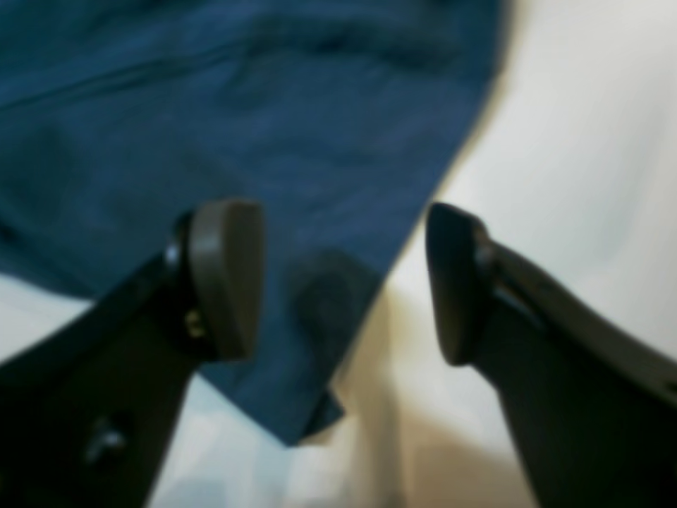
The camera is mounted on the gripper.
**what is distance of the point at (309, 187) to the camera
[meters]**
roughly 0.144 m

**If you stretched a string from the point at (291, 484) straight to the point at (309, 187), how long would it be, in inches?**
roughly 4.4 in

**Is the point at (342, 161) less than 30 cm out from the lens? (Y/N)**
Y

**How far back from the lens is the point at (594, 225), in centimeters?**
roughly 15.3 cm

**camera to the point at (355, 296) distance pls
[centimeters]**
roughly 14.4 cm

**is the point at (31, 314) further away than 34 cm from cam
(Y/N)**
N

